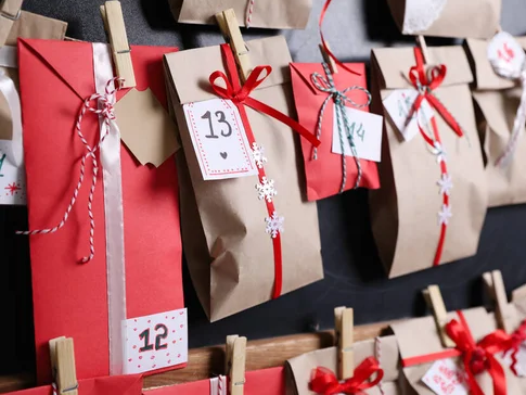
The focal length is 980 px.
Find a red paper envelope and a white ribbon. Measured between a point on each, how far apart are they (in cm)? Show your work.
Red paper envelope: pixel (54, 189), depth ≈ 63.5 cm
White ribbon: pixel (112, 216), depth ≈ 65.1 cm
Gap in the image plane ≈ 3.9 cm
Depth gap = 65.1 − 63.5 = 1.6 cm
Straight-line distance = √(gap in the image plane² + depth gap²) = √(3.9² + 1.6²) = 4.2 cm
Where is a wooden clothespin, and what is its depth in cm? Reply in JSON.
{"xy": [118, 41], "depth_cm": 65.4}
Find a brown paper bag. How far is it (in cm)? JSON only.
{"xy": [236, 201], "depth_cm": 67.4}
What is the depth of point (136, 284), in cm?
65.8
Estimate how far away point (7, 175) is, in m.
0.631
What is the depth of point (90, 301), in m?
0.645
